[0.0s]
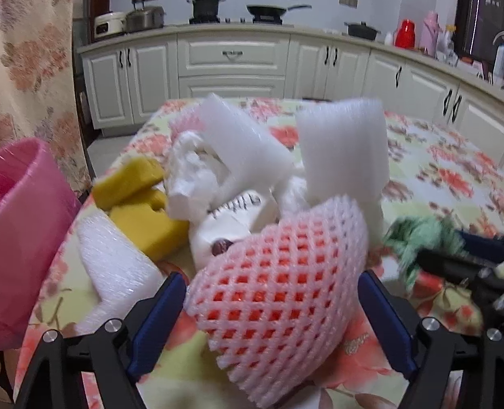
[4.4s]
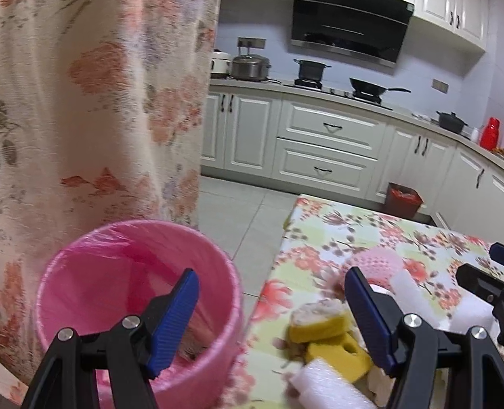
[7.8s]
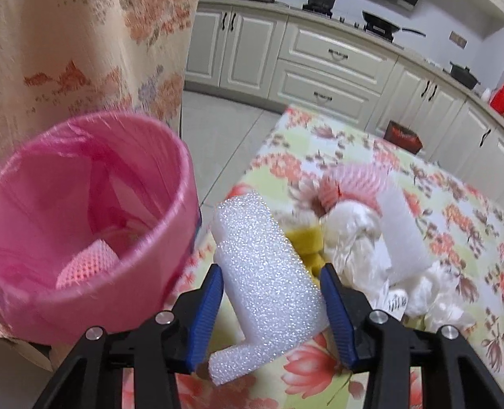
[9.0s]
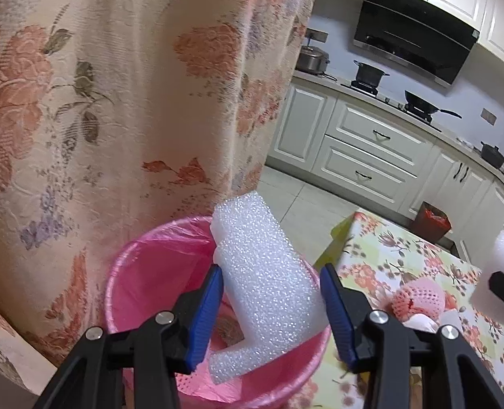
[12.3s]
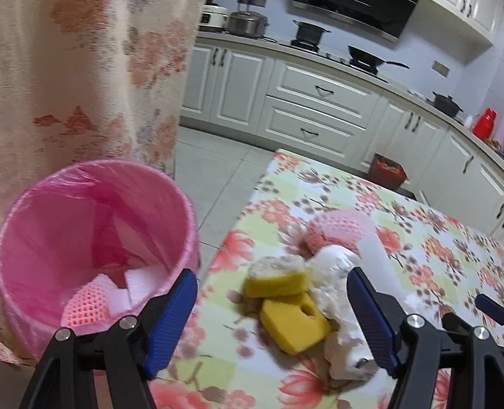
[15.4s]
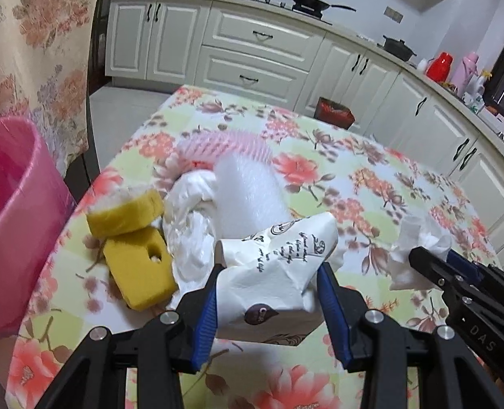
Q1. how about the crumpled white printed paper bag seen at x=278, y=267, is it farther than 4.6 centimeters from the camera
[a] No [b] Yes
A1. [b] Yes

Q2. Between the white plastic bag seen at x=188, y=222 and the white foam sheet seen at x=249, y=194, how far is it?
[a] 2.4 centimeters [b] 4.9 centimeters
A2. [b] 4.9 centimeters

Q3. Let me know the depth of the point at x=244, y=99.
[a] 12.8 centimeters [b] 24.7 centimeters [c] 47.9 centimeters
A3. [c] 47.9 centimeters

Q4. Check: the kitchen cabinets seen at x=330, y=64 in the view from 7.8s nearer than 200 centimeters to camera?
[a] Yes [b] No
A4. [a] Yes

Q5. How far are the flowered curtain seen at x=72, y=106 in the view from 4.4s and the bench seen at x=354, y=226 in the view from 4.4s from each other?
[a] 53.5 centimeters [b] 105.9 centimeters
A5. [a] 53.5 centimeters

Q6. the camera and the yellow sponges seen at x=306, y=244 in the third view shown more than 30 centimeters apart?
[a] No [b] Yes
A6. [a] No

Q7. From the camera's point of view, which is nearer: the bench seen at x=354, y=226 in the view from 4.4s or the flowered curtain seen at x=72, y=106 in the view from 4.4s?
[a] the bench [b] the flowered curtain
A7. [b] the flowered curtain

